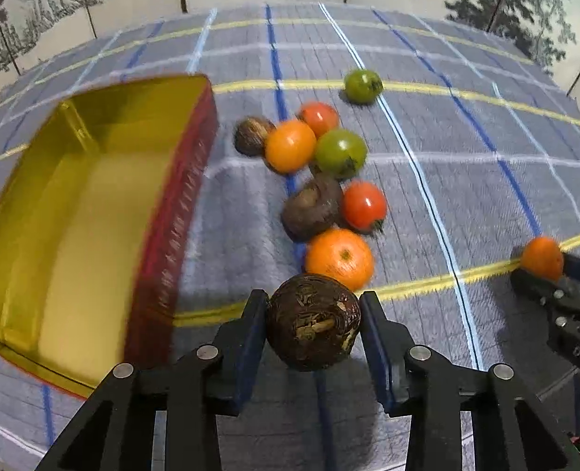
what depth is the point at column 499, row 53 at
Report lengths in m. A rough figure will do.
It's about 0.39 metres away.
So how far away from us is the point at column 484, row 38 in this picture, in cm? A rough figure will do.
The camera is 43 centimetres from the point at column 484, row 38.
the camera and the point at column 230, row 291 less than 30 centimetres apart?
Yes.
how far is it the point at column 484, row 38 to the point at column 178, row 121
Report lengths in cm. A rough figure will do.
Estimated: 67 centimetres.
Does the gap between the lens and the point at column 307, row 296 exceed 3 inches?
Yes.
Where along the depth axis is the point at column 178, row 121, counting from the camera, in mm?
Approximately 233 millimetres.
